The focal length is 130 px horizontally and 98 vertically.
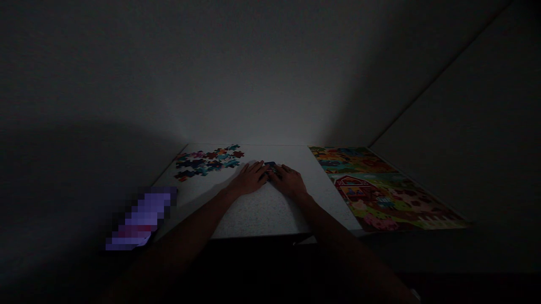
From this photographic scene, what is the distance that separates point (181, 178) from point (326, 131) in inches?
25.95

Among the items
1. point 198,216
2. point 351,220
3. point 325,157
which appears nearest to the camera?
point 198,216

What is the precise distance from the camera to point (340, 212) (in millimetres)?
359

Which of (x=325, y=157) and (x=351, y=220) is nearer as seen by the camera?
(x=351, y=220)

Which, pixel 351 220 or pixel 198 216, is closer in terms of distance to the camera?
pixel 198 216

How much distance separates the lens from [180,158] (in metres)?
0.513

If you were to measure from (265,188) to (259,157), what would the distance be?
7.50 inches

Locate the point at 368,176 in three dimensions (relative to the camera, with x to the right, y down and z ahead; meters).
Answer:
(0.387, 0.121, 0.507)

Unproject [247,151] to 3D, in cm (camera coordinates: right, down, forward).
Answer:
(-9.1, -0.4, 58.3)

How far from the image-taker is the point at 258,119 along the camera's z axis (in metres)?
0.633

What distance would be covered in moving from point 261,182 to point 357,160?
1.536ft

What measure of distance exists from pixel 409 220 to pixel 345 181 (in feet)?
0.615

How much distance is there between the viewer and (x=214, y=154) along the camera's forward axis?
0.545m

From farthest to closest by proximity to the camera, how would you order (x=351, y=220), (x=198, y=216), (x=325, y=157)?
(x=325, y=157)
(x=351, y=220)
(x=198, y=216)

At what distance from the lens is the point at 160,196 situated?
1.125 feet

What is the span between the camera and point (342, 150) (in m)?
0.660

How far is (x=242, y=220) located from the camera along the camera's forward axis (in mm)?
321

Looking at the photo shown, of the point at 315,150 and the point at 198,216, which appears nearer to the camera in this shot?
the point at 198,216

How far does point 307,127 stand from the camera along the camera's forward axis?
25.28 inches

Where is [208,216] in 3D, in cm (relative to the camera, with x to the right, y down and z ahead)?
(-13.0, 18.4, 28.4)

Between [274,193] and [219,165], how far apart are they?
24.5 centimetres

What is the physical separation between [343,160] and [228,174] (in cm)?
49.3

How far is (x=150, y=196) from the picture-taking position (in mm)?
326
